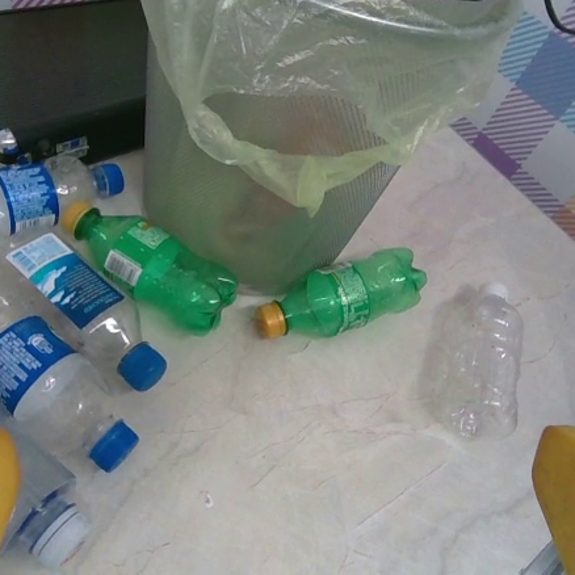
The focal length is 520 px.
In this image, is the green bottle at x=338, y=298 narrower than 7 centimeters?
Yes
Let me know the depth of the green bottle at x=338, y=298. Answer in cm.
I'd say 44.0 centimeters.
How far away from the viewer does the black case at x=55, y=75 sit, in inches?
Roughly 19.9 inches.
